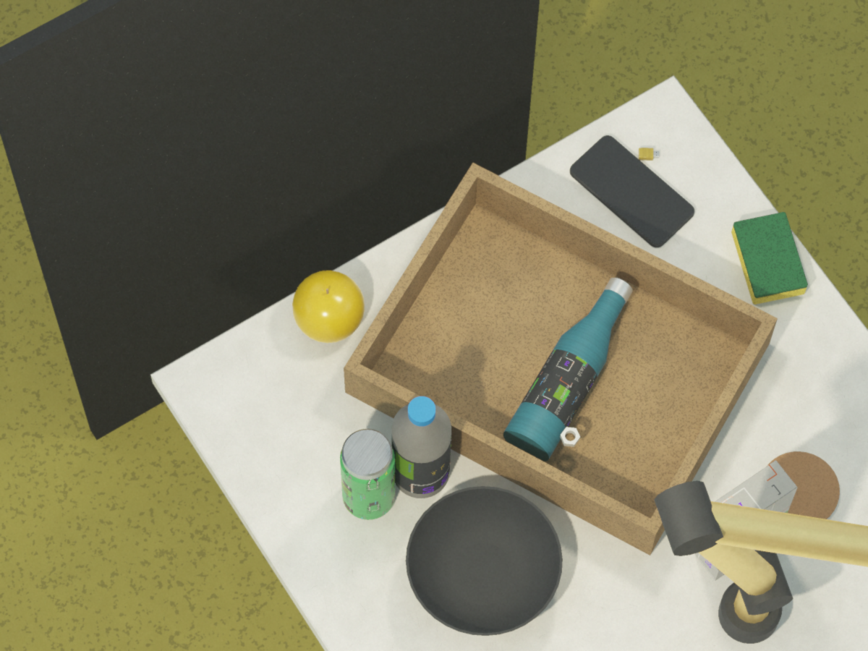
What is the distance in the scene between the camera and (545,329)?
10.268 ft

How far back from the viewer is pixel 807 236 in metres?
4.126

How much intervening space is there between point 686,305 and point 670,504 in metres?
0.585

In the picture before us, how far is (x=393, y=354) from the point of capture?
3.116 metres

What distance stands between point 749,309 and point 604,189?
0.252 meters

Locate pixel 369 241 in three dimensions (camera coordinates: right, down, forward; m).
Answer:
(-0.096, -0.124, 3.953)

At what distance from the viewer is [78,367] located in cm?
372.7

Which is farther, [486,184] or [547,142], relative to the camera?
[547,142]

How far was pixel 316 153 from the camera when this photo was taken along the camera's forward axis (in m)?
3.597

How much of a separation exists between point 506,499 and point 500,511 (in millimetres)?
20

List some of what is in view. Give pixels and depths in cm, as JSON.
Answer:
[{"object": "sponge", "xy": [769, 257], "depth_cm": 314.4}, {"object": "nut", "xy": [570, 431], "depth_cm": 303.4}]

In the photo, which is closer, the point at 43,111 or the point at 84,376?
the point at 43,111

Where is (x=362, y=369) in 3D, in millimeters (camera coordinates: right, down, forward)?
(-81, 50, 3030)

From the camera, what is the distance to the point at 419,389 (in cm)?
309.8

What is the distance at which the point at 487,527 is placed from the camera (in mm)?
3024

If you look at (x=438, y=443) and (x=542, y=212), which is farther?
(x=542, y=212)

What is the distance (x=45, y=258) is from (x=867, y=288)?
1351 mm

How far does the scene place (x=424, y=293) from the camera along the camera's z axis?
3.147 m
